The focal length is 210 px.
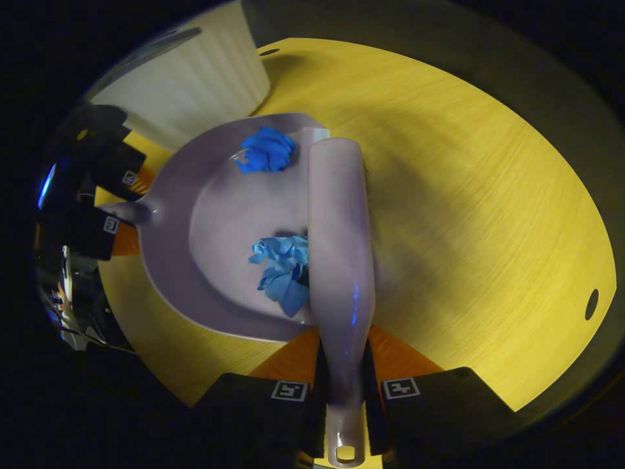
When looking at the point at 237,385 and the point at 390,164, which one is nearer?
the point at 237,385

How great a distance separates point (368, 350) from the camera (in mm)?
92

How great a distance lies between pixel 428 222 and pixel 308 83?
26.9 cm

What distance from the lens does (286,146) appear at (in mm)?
161

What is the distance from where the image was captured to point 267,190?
0.174m

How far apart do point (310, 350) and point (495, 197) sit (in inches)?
8.57

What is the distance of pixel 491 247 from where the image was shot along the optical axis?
13.4 centimetres

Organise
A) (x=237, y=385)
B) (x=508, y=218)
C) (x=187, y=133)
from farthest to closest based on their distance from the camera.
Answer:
(x=187, y=133) → (x=508, y=218) → (x=237, y=385)

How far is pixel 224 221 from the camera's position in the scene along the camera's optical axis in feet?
0.597

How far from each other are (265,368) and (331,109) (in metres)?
0.271

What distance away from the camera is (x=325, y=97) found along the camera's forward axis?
20.9 cm

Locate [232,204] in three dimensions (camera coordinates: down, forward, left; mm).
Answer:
(-31, 182, 75)

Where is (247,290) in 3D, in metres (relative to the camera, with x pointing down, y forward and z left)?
(0.053, 0.163, 0.056)

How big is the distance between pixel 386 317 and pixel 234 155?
21.8 cm

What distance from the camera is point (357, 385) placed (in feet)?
0.289

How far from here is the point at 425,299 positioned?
0.140m

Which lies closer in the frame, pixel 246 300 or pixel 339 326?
pixel 339 326
